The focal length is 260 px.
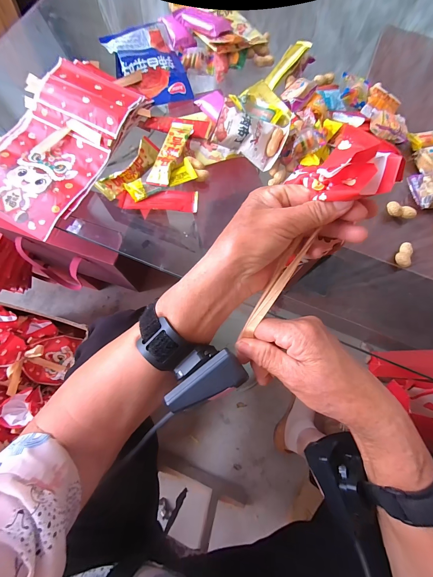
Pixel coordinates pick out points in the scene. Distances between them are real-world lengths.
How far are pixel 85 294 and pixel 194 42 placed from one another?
0.706m

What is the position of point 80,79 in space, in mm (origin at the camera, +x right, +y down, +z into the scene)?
(-211, -325, 400)

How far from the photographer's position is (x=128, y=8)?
30.45 inches

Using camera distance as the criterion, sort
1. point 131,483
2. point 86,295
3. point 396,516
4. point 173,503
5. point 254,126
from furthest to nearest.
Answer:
point 86,295
point 173,503
point 254,126
point 131,483
point 396,516

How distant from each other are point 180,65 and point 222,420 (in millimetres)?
813

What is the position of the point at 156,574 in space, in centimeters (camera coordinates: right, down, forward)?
(-6.8, 32.5, 29.2)

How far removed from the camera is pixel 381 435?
19.0 cm

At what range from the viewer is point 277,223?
7.68 inches

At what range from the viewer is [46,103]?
395mm

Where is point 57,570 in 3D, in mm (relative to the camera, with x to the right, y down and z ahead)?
(-103, 182, 166)

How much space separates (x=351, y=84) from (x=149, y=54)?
33.3 cm

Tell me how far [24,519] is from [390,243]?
482 millimetres

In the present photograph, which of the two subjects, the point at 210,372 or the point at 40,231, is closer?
the point at 210,372

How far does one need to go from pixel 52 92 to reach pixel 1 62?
287 millimetres

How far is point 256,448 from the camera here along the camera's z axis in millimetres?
720

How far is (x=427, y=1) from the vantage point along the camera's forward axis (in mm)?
550

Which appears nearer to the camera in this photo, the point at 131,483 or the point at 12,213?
the point at 131,483

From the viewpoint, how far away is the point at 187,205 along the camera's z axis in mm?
363

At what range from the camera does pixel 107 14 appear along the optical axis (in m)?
0.779

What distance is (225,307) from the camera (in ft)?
0.723

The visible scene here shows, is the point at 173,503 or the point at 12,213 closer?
the point at 12,213

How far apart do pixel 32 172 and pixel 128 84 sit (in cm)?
21.1

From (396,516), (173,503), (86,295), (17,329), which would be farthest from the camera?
(86,295)
